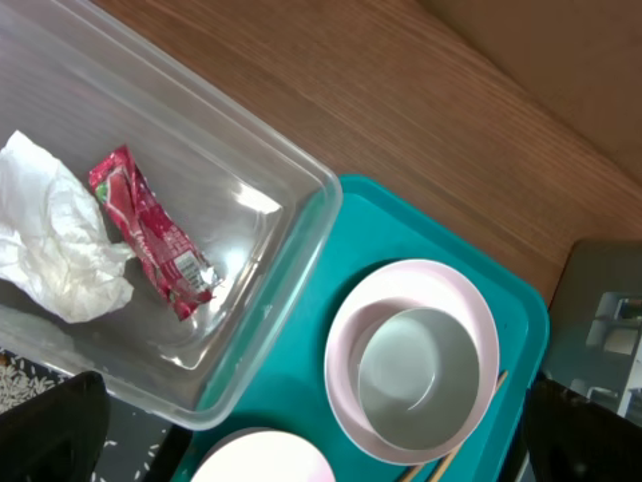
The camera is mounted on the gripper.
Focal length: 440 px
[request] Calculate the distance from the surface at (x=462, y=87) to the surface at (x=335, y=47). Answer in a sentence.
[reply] The vector from the surface at (x=462, y=87) to the surface at (x=335, y=47) has a length of 14.7 centimeters.
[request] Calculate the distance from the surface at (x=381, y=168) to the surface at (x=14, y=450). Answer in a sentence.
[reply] The vector from the surface at (x=381, y=168) to the surface at (x=14, y=450) has a length of 38.9 centimeters.
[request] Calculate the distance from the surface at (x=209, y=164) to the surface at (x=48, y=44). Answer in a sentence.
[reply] The vector from the surface at (x=209, y=164) to the surface at (x=48, y=44) has a length of 14.6 centimeters.
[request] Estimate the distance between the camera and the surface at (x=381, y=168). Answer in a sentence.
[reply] Looking through the camera, the surface at (x=381, y=168) is about 42.6 centimeters away.
